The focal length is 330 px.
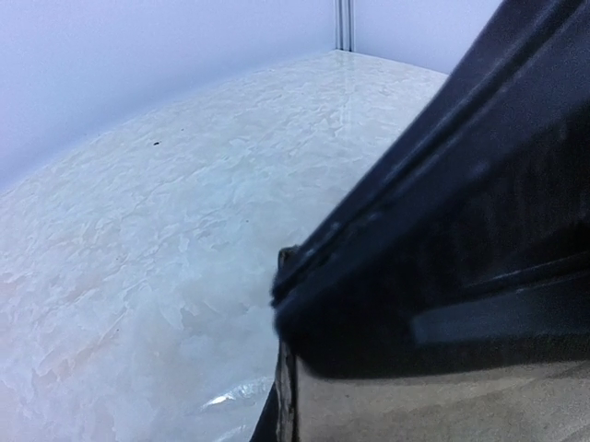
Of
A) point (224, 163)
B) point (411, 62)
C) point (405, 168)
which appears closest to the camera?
point (405, 168)

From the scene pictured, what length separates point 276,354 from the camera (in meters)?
0.151

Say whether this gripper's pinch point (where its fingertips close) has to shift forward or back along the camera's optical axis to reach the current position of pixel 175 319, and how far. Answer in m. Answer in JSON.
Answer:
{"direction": "forward", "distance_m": 0.076}

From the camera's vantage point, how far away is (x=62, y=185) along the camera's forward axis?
0.295m

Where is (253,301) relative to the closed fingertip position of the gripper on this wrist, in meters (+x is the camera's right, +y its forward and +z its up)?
(-0.025, 0.082, 0.006)

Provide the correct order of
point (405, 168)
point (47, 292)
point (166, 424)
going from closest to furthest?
1. point (405, 168)
2. point (166, 424)
3. point (47, 292)

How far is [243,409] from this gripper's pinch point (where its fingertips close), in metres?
0.057

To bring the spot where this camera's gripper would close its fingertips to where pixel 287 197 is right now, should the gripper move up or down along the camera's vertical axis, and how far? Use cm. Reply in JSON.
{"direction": "up", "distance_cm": 6.9}

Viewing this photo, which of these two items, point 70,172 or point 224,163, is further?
point 70,172

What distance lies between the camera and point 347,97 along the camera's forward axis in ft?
1.312

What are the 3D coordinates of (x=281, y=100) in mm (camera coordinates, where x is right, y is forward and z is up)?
(-19, 401, 156)

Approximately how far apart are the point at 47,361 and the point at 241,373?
0.125 metres

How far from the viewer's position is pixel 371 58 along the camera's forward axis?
56.1 centimetres

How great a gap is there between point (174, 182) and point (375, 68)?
15.79 inches

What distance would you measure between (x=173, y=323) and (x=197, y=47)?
0.464 metres

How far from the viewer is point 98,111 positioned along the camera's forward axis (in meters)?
0.404

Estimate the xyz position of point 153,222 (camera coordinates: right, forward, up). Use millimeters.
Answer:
(-110, 235, -1)

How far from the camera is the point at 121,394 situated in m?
0.134

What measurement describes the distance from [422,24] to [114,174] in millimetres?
596

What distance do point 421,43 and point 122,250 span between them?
0.634 metres

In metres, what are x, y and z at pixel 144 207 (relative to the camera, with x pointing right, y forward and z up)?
(-0.126, 0.250, 0.012)

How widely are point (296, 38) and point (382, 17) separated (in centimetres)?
19.2

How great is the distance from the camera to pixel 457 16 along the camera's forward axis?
0.461 meters

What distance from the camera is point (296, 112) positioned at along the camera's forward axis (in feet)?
1.204

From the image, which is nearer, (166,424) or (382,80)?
(166,424)

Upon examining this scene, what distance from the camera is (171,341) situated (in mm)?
159

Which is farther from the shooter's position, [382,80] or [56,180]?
[382,80]
